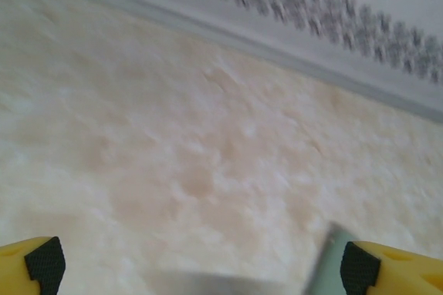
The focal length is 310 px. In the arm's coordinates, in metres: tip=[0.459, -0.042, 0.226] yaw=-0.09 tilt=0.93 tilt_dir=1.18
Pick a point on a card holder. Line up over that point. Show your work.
Card holder: pixel (324, 280)
Spot straight below the gripper: (112, 268)
Offset right in the picture ≈ 0.235 m
Offset up in the picture ≈ -0.008 m
Picture right, in the arm's axes = (cos(yaw), sin(yaw)) = (cos(-0.09), sin(-0.09)) = (0.996, -0.090)
Picture up, in the arm's axes = (-sin(yaw), cos(yaw)) = (0.090, 0.996)
Move = offset right * picture right + offset up * picture up = 0.235 * (0.996, -0.090) + (-0.008) * (0.090, 0.996) = (0.233, -0.029) m
Goal = tip + move = (0.459, -0.042) + (0.233, -0.029) = (0.692, -0.071) m
Distance to move = sqrt(0.233^2 + (-0.029)^2) = 0.235 m
Lined up before moving (within 0.02 m)? 0.235 >= 0.02, so no
